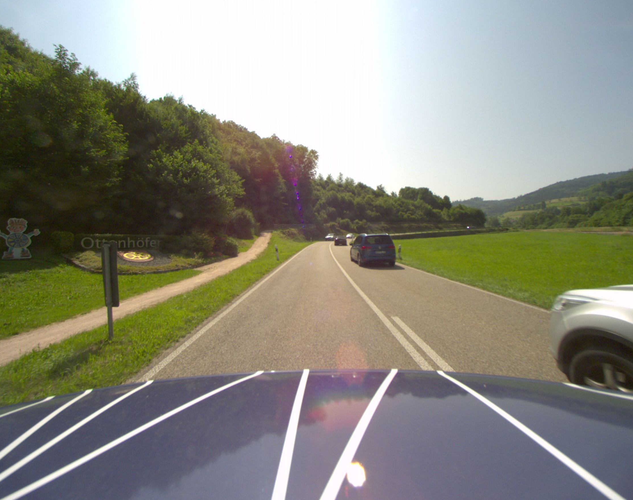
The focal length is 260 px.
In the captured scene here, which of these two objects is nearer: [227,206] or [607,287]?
[607,287]

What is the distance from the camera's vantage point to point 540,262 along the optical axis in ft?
56.1

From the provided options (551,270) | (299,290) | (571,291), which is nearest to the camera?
(299,290)

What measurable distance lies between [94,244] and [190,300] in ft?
34.4

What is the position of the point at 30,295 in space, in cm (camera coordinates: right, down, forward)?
(-887, 141, 777)

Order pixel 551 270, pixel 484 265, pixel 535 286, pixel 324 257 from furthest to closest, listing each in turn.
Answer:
pixel 324 257, pixel 484 265, pixel 551 270, pixel 535 286

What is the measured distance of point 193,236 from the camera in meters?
17.6

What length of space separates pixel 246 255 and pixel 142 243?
7831mm

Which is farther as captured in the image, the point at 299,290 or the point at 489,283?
the point at 489,283

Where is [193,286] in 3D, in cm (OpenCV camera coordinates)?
(-471, 138, 980)

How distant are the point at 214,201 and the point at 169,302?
14.4m

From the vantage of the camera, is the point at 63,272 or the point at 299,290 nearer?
the point at 299,290

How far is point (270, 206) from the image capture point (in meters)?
63.0

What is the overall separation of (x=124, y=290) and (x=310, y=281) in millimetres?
6709

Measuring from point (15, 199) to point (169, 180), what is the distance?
25.5 ft

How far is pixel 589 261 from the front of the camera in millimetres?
16325

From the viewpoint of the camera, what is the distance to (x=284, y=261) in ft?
56.9

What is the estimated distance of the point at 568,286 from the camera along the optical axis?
33.2 ft

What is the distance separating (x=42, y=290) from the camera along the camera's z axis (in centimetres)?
832

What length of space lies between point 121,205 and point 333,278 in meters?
17.9

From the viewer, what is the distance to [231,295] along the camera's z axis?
7.53m

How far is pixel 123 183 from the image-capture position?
1967cm

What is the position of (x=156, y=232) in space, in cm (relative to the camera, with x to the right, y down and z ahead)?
(-1428, -155, 2250)
